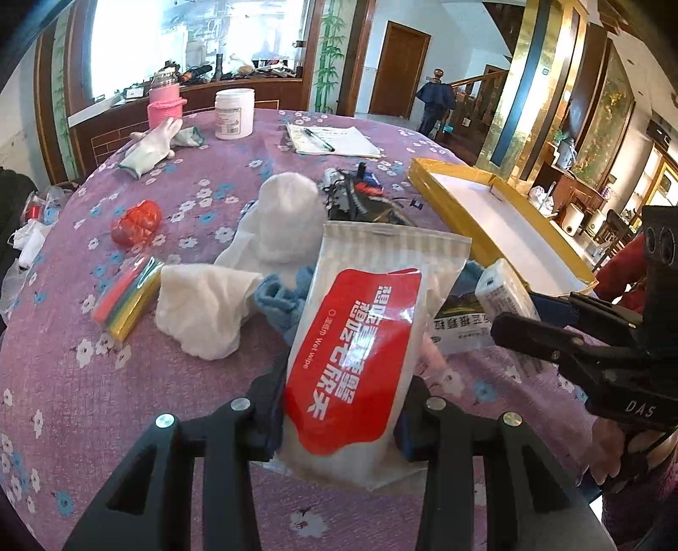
distance from camera to the spot at (473, 278)?
a: 30.3 cm
b: 17.6 cm
-> b: 17.6 cm
Can you estimate how far the blue cloth located at (280, 301) is from the red pouch located at (138, 223)?
a: 10.0 cm
b: 43.6 cm
c: 20.9 cm
-> c: 20.9 cm
Distance of the red label located at (360, 339) from the lens?
a: 4.2 cm
b: 19.8 cm
c: 9.1 cm
-> c: 9.1 cm
In this photo, does the purple flowered tablecloth located at (127, 382) lie less than 7.8 cm from the point the shot was taken from?
a: Yes
b: No
-> b: No
When you look at this picture and think about how far things are from the camera, which would you say is nearer, the pink cup located at (166, 106) or the blue cloth located at (280, 301)?
a: the pink cup
b: the blue cloth
-> b: the blue cloth
